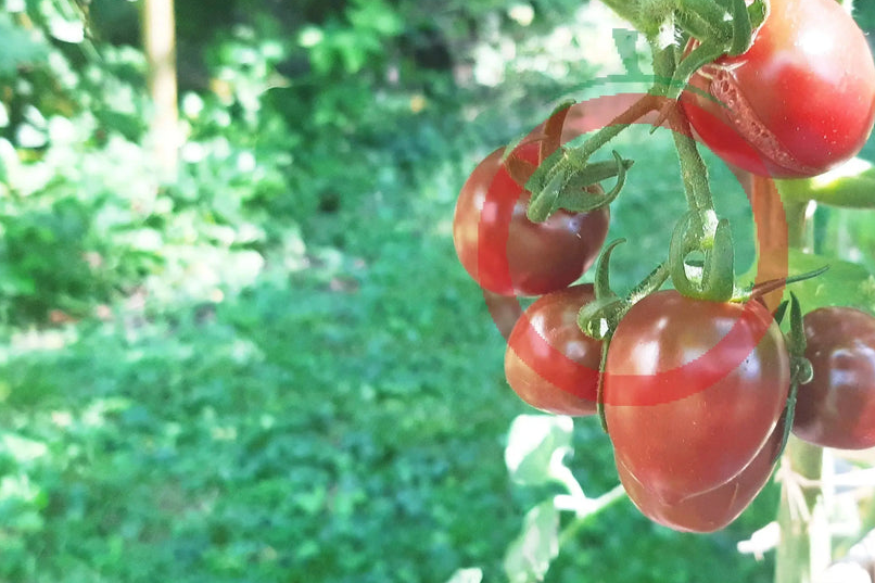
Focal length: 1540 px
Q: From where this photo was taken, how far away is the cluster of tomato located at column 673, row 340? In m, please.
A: 0.246 m
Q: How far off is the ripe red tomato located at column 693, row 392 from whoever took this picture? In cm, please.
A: 24.7 cm
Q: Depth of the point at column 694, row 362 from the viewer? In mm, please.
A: 244 mm
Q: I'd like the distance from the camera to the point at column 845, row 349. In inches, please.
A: 11.5 in
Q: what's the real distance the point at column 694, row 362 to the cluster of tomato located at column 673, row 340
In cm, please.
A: 0.5 cm
